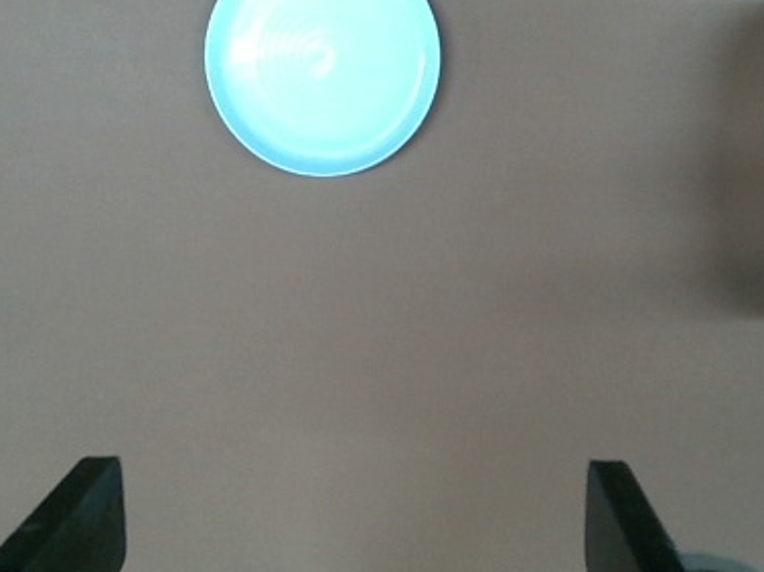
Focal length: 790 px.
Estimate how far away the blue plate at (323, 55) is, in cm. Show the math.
Actual size ≈ 18.4 cm
Edges: (205, 56), (438, 56)
Apparent size = 438 - 205 = 233 px
Depth = focal length · actual size / apparent size = 790 · 18.4 / 233 = 62.4 cm
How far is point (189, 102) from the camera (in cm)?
64.0
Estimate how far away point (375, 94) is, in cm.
62.7
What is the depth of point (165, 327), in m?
0.669
